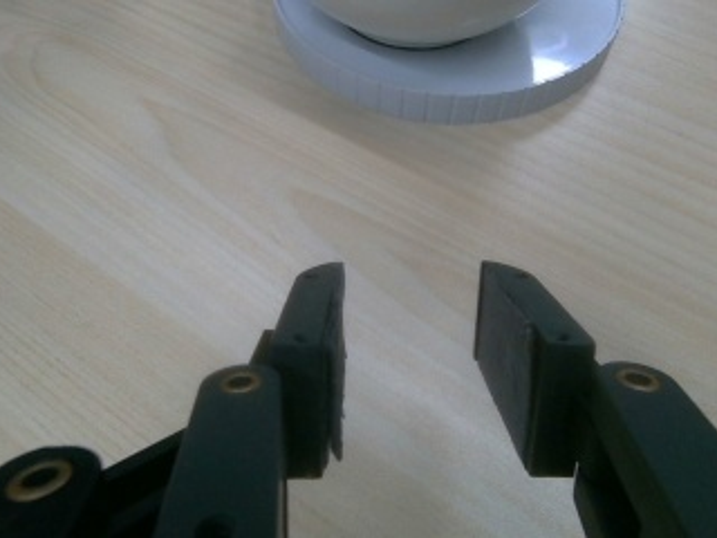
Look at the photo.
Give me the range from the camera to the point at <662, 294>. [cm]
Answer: Roughly 16.8 cm.
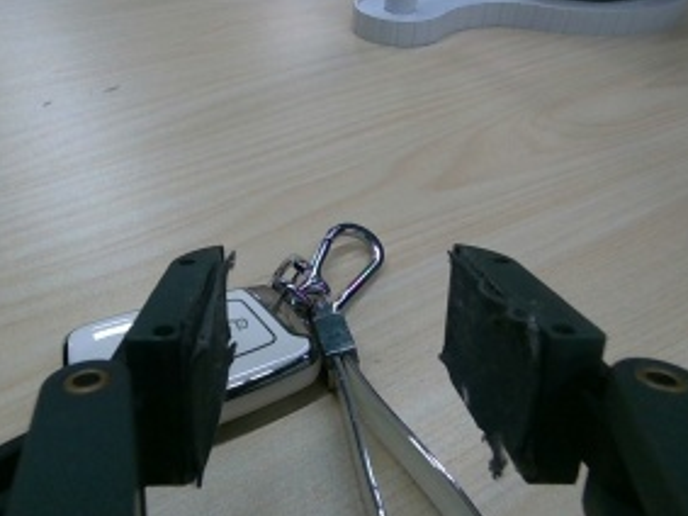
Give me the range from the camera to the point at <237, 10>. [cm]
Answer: Roughly 35.5 cm.
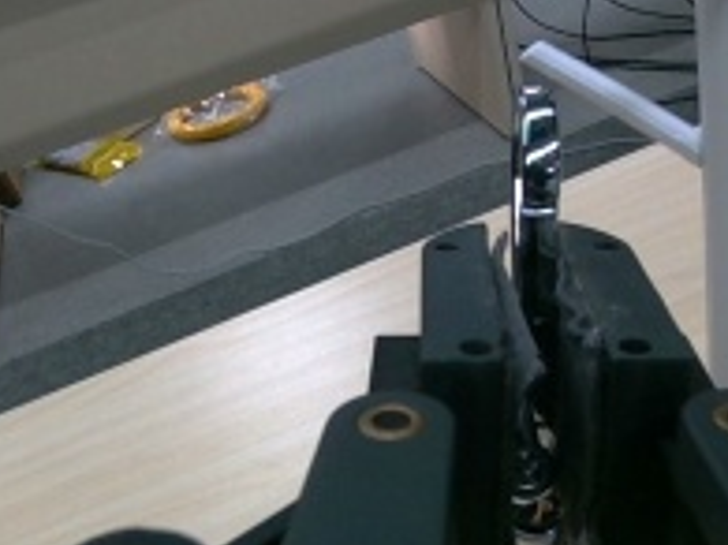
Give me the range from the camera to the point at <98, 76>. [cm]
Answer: Roughly 144.1 cm.
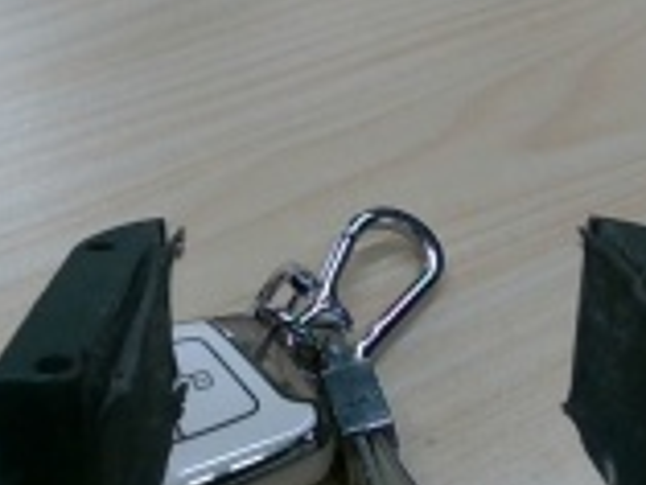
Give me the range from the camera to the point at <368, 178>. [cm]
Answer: Roughly 21.2 cm.
